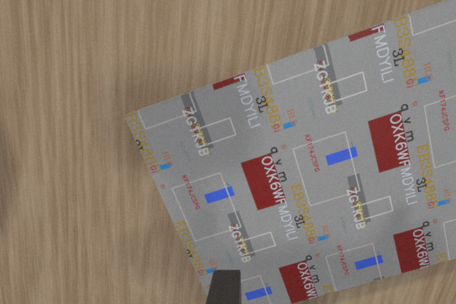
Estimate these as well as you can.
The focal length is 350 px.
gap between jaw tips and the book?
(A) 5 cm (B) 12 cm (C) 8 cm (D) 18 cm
C
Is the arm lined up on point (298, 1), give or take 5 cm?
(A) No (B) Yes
A
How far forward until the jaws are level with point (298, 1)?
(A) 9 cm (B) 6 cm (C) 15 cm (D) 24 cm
A
